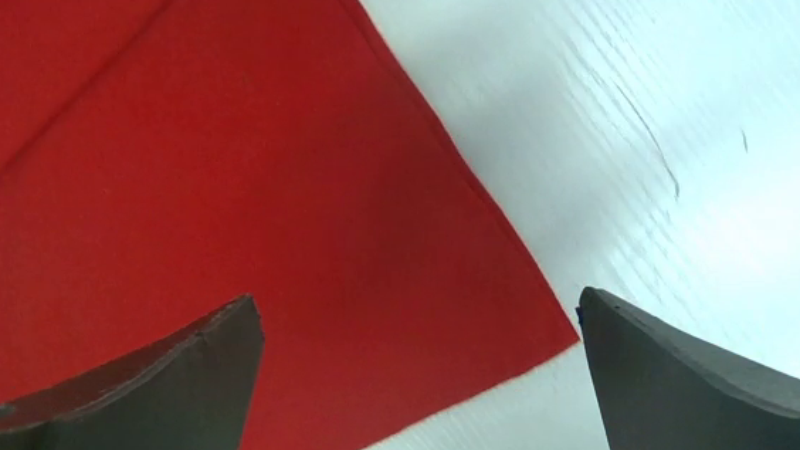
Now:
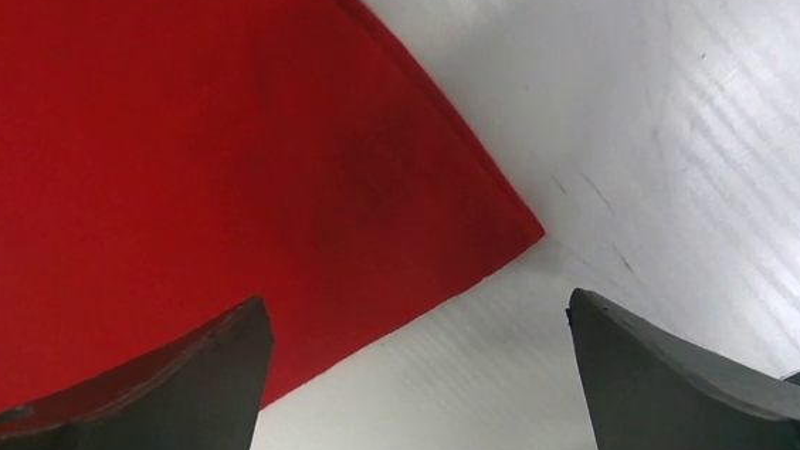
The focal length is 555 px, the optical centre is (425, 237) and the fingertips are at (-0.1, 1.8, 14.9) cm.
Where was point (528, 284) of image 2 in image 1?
[568, 379]
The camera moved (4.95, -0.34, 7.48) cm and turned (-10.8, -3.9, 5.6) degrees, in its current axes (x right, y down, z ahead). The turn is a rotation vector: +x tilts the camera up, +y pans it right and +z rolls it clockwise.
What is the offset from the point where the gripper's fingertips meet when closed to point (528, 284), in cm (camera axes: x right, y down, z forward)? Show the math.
In image 1: (568, 379)
Lens distortion: small
Without the rotation = (568, 379) rotated by (10.8, 3.9, -5.6) degrees = (613, 257)
Parallax in x = 613 − 528 = 85 px
Pixels from centre = 613 − 425 = 188 px
Depth = (focal length × move right − pixels from centre × move ahead) / parallax = (555 × 4.95 − 188 × 7.48) / 85 = (2747.25 − 1406.24) / 85 = 1341.01 / 85 = 15.8 cm
Right of the camera = (x − centre x) × depth / focal length = (528 − 425) × 15.8 / 555 = 2.9 cm
Down from the camera = (y − centre y) × depth / focal length = (284 − 237) × 15.8 / 555 = 1.3 cm
Offset = (right, down, depth) − fingertips = (2.9, 1.3, 15.8) − (-0.1, 1.8, 14.9) = (3.0, -0.5, 0.9) cm
Is that point where the fingertips would close? maybe
